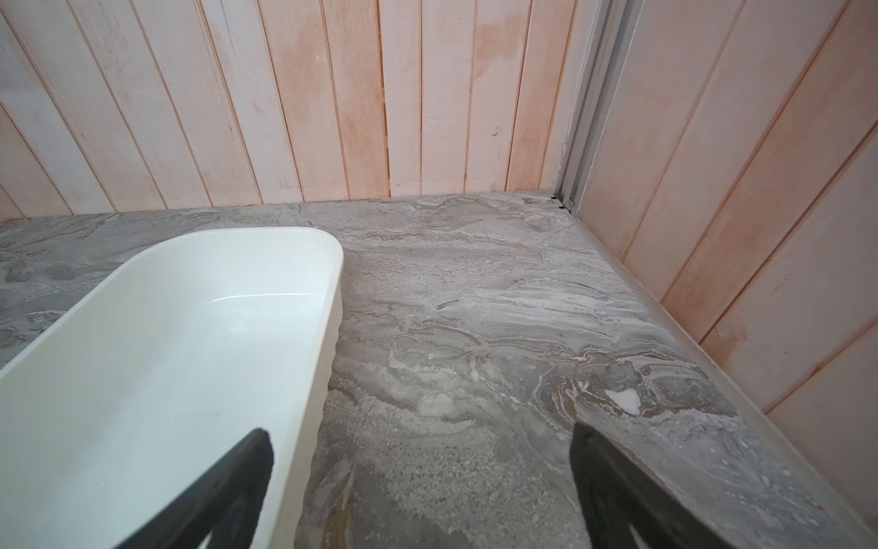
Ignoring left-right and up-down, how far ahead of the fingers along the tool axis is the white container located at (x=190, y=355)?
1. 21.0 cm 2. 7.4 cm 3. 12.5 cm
3
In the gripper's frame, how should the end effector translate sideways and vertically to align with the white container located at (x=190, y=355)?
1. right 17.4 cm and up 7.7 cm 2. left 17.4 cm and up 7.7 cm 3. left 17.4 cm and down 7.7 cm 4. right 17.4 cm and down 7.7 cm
3
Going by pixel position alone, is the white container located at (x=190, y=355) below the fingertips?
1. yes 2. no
2
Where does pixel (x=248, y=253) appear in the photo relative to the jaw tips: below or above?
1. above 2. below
1
